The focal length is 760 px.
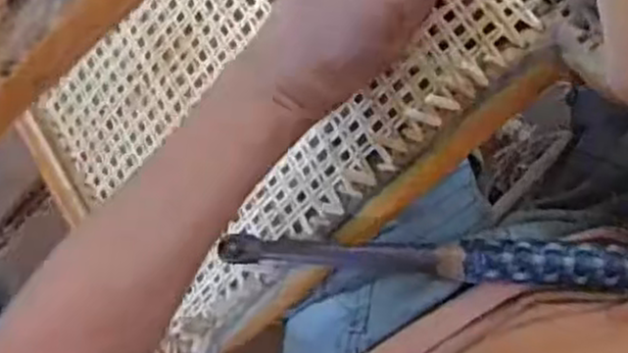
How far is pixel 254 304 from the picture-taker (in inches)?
19.50

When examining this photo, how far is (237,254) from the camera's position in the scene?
445 mm

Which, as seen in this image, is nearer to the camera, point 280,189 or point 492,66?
point 492,66

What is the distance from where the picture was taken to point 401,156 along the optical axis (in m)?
0.430

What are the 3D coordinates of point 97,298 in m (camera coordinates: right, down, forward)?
(-0.099, 0.056, 0.363)

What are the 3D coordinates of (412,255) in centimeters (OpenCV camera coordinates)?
(5.8, 4.6, 44.4)

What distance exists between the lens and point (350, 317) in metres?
0.460

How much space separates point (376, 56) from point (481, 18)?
2.50 inches

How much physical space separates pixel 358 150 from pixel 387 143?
0.076 ft

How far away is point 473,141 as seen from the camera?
0.410 meters

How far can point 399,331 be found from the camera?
17.86 inches

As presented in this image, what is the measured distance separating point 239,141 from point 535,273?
0.579ft

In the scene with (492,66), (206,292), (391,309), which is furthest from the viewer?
(206,292)

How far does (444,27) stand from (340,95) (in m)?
0.073

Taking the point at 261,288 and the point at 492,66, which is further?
the point at 261,288

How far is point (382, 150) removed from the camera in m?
0.436

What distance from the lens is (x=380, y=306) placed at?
45.5cm

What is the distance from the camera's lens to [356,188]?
1.475 ft

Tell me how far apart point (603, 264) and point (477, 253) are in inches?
2.68

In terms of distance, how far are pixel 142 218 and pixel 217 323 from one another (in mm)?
157

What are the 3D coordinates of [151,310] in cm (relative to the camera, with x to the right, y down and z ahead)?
(-7.9, 6.5, 38.4)

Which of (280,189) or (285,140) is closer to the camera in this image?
(285,140)

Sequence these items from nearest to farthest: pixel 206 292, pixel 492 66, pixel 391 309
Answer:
pixel 492 66 < pixel 391 309 < pixel 206 292
